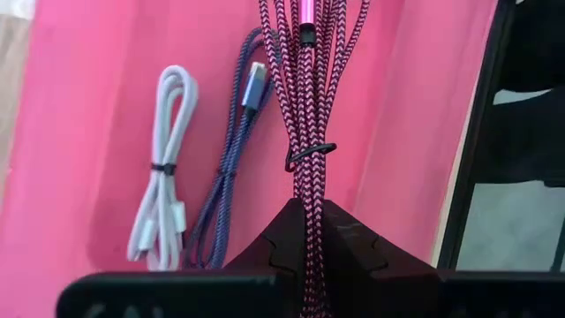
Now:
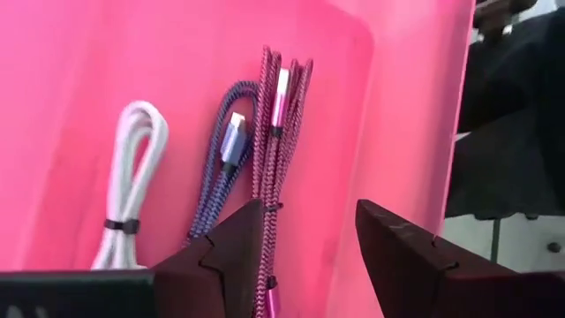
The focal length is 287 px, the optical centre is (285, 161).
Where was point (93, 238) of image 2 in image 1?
[143, 179]
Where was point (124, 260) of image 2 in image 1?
[165, 197]
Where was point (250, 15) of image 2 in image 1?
out of view
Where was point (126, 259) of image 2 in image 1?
[167, 197]
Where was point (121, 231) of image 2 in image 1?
[163, 173]
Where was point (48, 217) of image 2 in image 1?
[111, 160]
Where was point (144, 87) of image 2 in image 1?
[177, 53]
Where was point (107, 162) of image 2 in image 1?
[151, 118]
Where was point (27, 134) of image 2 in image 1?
[92, 95]
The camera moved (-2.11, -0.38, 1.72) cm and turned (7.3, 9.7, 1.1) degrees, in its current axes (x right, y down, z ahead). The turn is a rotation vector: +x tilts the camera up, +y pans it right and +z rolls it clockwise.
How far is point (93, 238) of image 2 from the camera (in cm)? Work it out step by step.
In image 1: (143, 179)
Lens distortion: small
Corrected for the turn = (143, 179) rotated by (-7.3, -9.7, -1.1) degrees = (74, 224)
Shift in x = 74 - 93 = -19 px
Pixels from centre = 74 - 285 = -211 px
Depth = (focal length * move right - pixels from centre * move ahead) / shift = (287 * (-2.11) - (-211) * 1.72) / (-19) = (-605.57 - (-362.92)) / (-19) = -242.65 / (-19) = 12.8 cm
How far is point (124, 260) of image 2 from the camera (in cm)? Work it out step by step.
In image 1: (165, 197)
Lens distortion: small
Corrected for the turn = (165, 197) rotated by (-7.3, -9.7, -1.1) degrees = (100, 243)
Shift in x = 100 - 124 = -24 px
Pixels from centre = 100 - 285 = -185 px
Depth = (focal length * move right - pixels from centre * move ahead) / shift = (287 * (-2.11) - (-185) * 1.72) / (-24) = (-605.57 - (-318.2)) / (-24) = -287.37 / (-24) = 12.0 cm
